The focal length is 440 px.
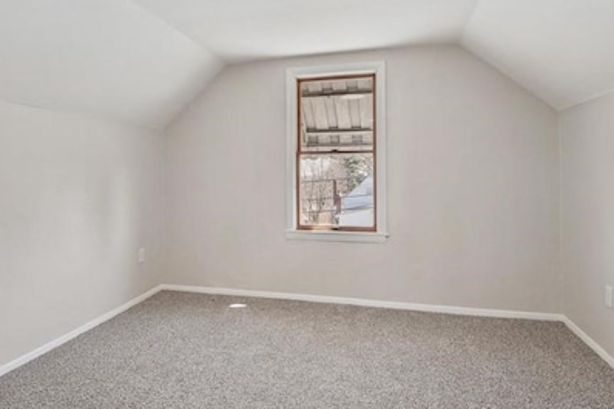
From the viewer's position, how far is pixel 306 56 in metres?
4.05

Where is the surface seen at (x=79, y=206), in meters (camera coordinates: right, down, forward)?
(-1.77, 0.01, 3.25)

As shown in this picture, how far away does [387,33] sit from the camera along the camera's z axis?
3.46 m

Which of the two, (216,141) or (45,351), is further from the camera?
(216,141)

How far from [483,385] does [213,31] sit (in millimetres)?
2937

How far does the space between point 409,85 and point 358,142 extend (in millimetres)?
671

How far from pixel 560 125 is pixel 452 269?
1.45 m

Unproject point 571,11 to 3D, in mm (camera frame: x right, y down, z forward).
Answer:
(1328, -986, 2329)

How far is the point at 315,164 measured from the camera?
4279mm

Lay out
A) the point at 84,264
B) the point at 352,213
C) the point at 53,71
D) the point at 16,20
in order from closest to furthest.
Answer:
1. the point at 16,20
2. the point at 53,71
3. the point at 84,264
4. the point at 352,213

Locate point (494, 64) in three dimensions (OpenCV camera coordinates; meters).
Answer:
(1.51, -1.16, 3.70)

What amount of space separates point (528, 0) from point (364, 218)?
223 centimetres

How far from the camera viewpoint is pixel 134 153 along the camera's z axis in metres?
3.95

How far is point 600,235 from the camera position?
3.14 meters

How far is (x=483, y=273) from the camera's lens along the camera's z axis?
3.95 meters

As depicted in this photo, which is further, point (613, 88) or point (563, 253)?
point (563, 253)

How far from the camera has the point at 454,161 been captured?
3.92 metres

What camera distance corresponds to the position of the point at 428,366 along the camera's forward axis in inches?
115

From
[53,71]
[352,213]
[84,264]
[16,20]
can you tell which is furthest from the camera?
[352,213]

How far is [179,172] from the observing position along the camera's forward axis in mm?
4414

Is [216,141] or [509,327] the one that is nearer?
[509,327]

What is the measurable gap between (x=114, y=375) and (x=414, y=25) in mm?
3150

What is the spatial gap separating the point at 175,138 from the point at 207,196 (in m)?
0.70
